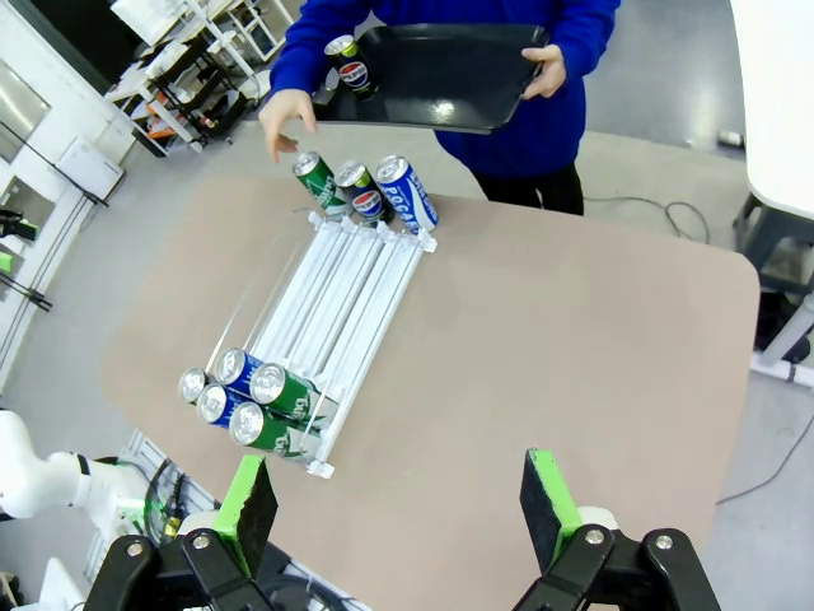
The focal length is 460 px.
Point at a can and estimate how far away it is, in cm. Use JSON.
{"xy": [397, 178], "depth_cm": 61.3}
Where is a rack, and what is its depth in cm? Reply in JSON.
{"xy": [321, 327], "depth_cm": 70.8}
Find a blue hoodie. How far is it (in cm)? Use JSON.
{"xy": [538, 143], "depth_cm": 85.7}
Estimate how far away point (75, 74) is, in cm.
280.4
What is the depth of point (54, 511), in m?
2.041
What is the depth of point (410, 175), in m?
0.630
